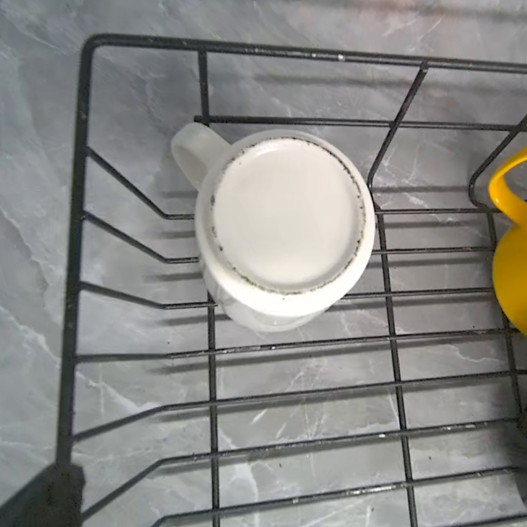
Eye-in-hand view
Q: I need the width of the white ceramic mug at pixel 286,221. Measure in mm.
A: 80 mm
